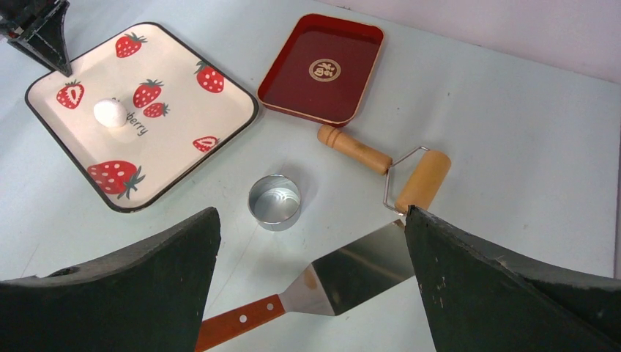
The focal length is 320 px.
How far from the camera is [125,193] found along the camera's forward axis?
0.456m

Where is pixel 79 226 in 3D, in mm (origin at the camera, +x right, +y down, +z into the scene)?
(-326, 69, 435)

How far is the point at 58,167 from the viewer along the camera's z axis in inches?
18.97

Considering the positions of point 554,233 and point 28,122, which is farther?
point 28,122

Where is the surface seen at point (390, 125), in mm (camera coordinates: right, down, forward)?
(122, -81, 495)

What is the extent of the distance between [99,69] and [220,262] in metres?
0.449

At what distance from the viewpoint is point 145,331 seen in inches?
3.40

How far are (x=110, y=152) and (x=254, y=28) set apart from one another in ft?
1.133

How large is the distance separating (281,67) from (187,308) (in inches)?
20.04

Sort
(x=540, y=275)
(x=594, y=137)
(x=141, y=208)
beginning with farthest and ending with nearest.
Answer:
(x=594, y=137), (x=141, y=208), (x=540, y=275)

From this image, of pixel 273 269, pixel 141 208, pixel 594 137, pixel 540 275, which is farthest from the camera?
pixel 594 137

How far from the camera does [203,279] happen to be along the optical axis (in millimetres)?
127

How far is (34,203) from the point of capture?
1.492ft

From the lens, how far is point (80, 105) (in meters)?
0.539

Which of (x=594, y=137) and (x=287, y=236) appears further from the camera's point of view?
(x=594, y=137)

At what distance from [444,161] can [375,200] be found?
106 millimetres

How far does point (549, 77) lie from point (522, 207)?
10.33 inches

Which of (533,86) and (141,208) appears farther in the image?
(533,86)

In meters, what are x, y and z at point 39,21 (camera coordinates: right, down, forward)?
(-0.432, -0.246, 0.495)

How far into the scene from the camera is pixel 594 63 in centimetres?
52.7

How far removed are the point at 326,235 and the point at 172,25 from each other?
0.528 m

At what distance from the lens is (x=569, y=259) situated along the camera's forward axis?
389 mm

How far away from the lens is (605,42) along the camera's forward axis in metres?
0.497
